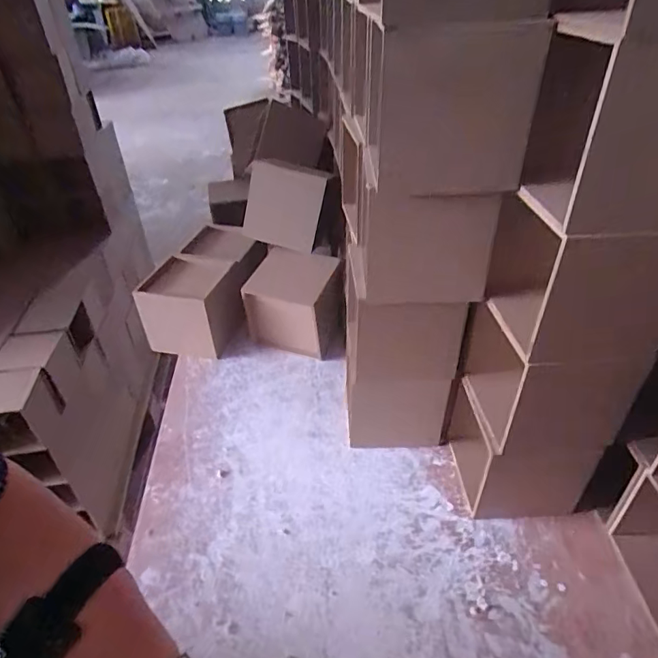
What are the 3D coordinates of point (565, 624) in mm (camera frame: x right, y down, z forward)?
(213, 267, 442)

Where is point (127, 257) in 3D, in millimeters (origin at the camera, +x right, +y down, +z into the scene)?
(-702, -250, 1705)

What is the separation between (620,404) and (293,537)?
13.48 inches

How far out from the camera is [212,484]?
1.851 ft

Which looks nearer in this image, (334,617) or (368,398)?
(334,617)

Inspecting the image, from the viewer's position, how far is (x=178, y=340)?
0.738 m

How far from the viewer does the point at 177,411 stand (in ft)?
2.164

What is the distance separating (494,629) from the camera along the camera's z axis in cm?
43.8

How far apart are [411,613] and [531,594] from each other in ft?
0.384

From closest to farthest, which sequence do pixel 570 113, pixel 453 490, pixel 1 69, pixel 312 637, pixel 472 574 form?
pixel 570 113
pixel 312 637
pixel 472 574
pixel 453 490
pixel 1 69

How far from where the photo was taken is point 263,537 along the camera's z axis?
1.678ft

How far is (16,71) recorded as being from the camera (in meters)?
1.232

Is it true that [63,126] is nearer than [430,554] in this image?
No

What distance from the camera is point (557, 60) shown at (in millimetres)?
322

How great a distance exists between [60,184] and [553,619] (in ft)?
4.649

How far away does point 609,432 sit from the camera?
0.460 metres

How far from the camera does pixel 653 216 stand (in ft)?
1.054

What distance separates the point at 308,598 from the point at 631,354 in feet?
1.184

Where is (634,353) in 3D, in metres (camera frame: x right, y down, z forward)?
(0.254, 0.020, 0.407)

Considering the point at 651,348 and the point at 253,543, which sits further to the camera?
the point at 253,543

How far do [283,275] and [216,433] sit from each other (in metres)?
0.234

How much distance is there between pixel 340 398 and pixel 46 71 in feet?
3.884

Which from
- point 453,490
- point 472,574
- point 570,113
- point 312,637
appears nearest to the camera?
point 570,113
